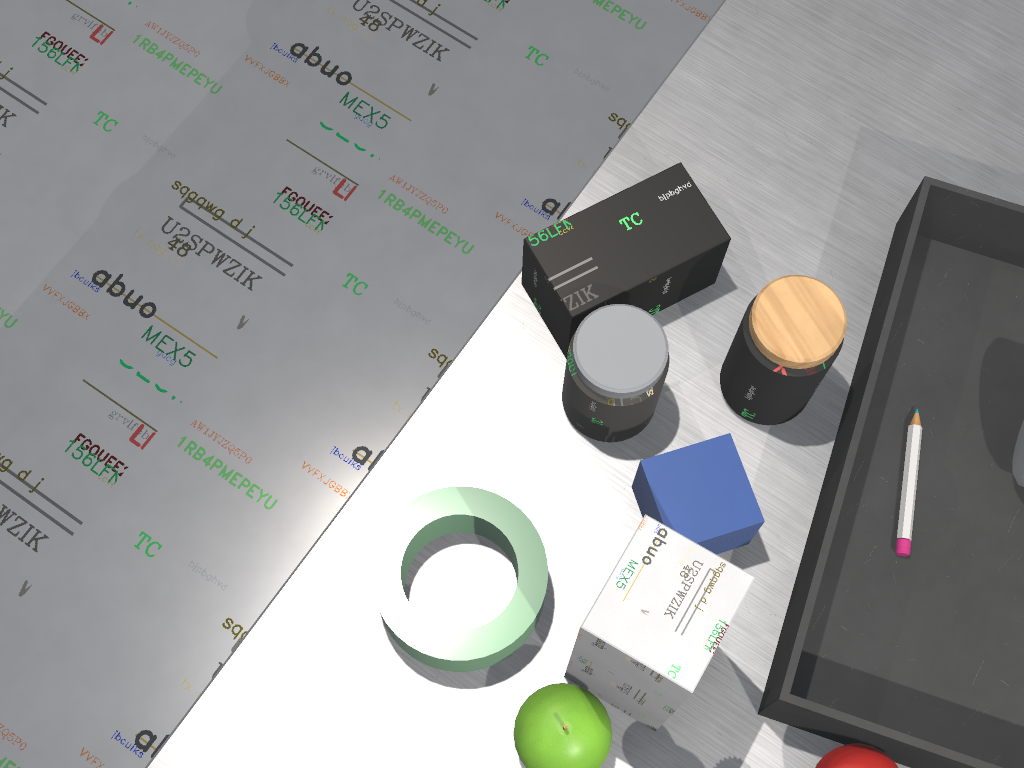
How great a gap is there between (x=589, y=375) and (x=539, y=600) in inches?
5.82

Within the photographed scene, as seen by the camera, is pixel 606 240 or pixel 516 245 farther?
pixel 516 245

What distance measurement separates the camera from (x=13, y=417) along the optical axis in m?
1.68

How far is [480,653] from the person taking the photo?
2.953 ft

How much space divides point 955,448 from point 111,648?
99.7 centimetres

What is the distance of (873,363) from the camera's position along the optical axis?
37.08 inches

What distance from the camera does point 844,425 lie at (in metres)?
0.98

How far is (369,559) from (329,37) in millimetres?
1077

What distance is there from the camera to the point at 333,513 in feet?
5.41

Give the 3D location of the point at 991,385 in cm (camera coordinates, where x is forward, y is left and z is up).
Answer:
(101.5, -34.2, -0.1)

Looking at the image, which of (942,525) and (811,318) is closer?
(811,318)

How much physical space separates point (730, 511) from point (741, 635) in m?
0.09

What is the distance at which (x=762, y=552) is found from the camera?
38.34 inches

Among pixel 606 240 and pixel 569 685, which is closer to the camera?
pixel 569 685

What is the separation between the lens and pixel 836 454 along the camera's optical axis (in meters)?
0.97

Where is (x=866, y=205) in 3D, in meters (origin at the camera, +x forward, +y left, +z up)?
(1.066, -0.266, 0.134)

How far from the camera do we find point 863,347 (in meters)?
1.01

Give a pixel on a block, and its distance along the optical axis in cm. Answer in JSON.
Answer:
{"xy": [700, 494], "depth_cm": 92.2}
